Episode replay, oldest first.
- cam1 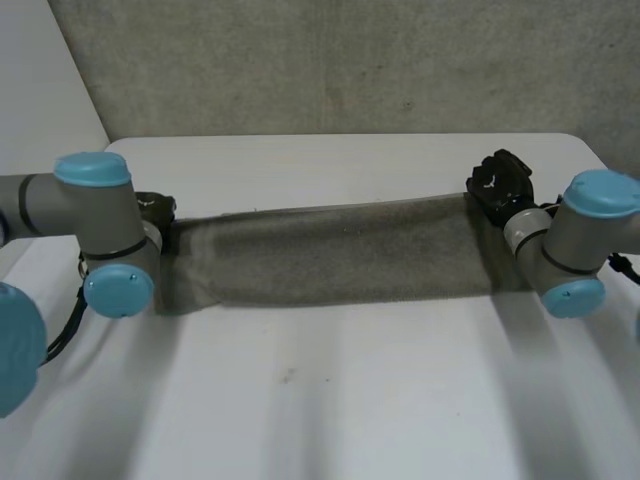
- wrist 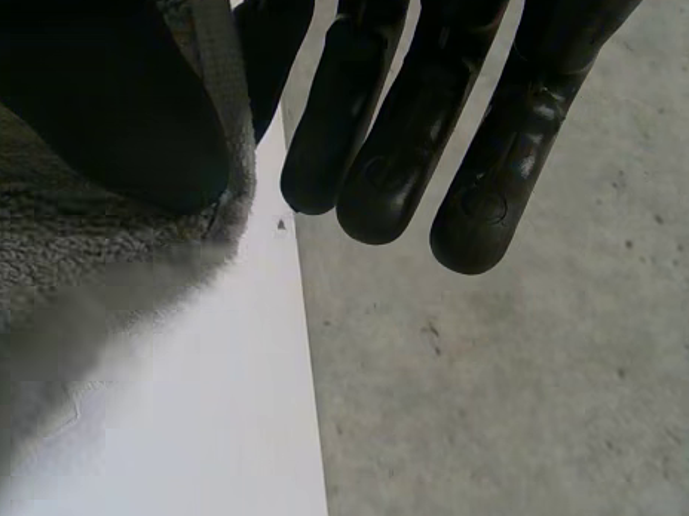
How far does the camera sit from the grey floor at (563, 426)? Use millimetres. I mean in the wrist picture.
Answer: around 486 millimeters
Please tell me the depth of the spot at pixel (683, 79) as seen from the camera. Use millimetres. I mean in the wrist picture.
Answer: around 457 millimeters
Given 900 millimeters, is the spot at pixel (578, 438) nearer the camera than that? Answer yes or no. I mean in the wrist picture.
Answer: yes
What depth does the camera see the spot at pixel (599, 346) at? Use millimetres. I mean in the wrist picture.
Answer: around 478 millimeters
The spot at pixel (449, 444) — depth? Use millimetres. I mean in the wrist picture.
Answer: around 504 millimeters
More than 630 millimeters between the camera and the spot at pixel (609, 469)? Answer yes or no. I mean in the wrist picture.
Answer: no
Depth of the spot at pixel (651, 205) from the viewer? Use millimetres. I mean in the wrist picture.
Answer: around 465 millimeters
